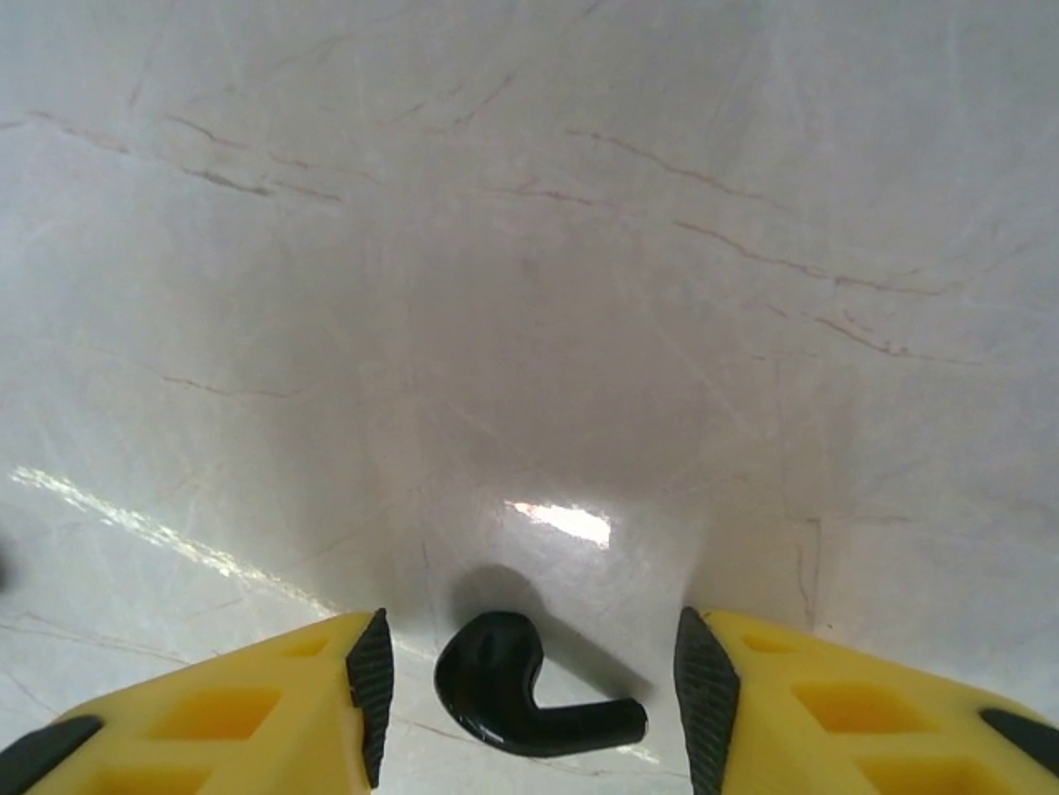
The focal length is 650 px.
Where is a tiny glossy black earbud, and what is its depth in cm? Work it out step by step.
Location: (487, 669)
Opposite edges: (451, 640), (595, 749)
Size in pixels = √((595 - 451)² + (749 - 640)²) = 181 px
Physical size ≈ 2.6 cm
Depth = focal length × physical size / size in pixels = 650 × 2.6 / 181 = 9.3 cm
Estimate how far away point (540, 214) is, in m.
0.07
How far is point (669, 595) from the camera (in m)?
0.09
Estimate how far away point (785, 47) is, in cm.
6.1
